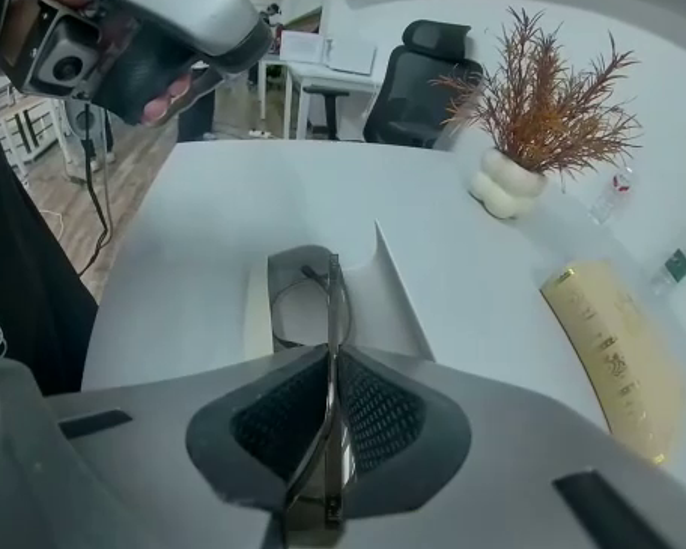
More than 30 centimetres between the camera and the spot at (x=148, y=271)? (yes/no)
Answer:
No.
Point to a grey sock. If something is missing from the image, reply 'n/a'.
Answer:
n/a
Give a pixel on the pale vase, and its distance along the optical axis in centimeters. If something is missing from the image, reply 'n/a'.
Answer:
(x=506, y=187), 26.0 centimetres
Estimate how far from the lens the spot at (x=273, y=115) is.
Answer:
Approx. 242.0 centimetres.
